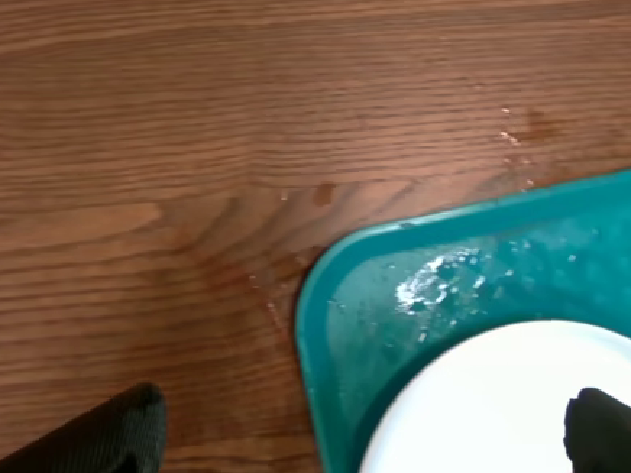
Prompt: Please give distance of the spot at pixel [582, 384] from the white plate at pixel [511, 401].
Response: 38 mm

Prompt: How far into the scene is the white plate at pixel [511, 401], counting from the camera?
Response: 227 mm

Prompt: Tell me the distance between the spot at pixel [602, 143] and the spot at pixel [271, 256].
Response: 189 mm

